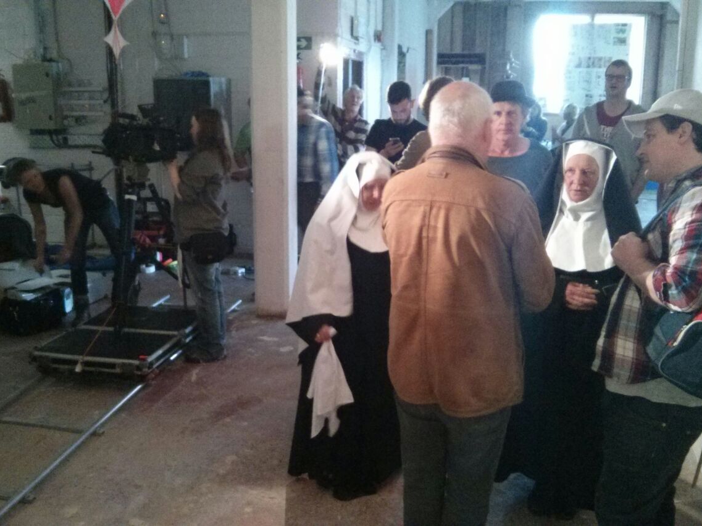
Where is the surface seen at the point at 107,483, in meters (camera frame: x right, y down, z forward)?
(-1.04, 0.94, 2.78)

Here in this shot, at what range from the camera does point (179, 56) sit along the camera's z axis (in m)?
6.67

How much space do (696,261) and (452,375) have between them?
2.14ft

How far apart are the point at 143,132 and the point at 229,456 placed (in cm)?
195

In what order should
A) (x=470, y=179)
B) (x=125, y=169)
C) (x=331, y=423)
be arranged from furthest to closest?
1. (x=125, y=169)
2. (x=331, y=423)
3. (x=470, y=179)

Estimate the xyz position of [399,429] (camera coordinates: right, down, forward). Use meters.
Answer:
(0.20, 0.69, 2.74)

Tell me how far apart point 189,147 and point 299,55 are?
2.79m

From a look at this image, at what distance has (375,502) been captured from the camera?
2.64 meters

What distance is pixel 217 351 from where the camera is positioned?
13.5 feet

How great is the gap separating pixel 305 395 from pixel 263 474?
50 centimetres

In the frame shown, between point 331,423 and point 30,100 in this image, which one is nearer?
point 331,423

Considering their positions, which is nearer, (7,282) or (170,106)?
(7,282)

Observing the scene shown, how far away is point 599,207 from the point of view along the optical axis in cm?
218

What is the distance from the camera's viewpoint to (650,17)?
41.1ft

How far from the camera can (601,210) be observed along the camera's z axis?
2.18m

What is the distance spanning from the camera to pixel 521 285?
179cm

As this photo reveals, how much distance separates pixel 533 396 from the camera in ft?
8.18

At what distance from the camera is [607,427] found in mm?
1950

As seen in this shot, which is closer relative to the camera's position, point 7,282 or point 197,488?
point 197,488

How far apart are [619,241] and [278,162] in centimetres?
323

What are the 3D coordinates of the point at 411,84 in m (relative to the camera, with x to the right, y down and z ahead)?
(0.94, -2.78, 10.21)

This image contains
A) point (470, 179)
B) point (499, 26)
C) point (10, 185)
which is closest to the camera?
point (470, 179)

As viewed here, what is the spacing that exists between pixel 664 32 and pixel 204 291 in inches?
464
